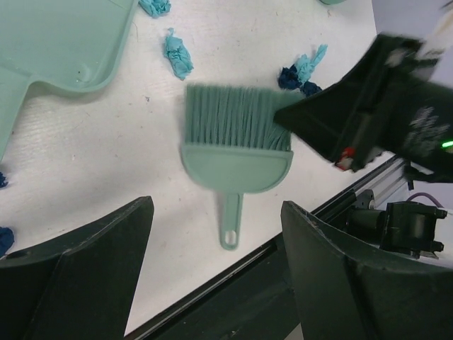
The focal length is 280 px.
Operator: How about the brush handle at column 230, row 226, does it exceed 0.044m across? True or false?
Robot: False.
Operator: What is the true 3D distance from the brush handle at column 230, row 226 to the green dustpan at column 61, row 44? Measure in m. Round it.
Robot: Approximately 0.26m.
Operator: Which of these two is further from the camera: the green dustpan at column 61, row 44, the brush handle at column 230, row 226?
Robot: The brush handle.
